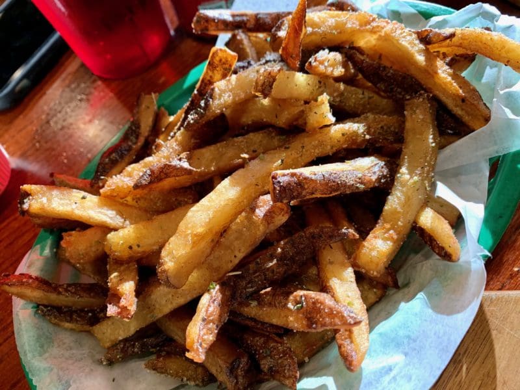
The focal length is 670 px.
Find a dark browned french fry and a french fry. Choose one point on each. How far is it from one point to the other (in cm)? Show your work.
Dark browned french fry: at (298, 309), depth ≈ 24.4 cm
French fry: at (249, 189), depth ≈ 25.9 cm
Difference across the image ≈ 4.7 cm
Depth difference = 25.9 − 24.4 = 1.5 cm
Distance = √(difference across the image² + depth difference²) = √(4.7² + 1.5²) = 4.9 cm
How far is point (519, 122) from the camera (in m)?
0.265
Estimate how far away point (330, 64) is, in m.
0.271
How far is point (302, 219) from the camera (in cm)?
28.2
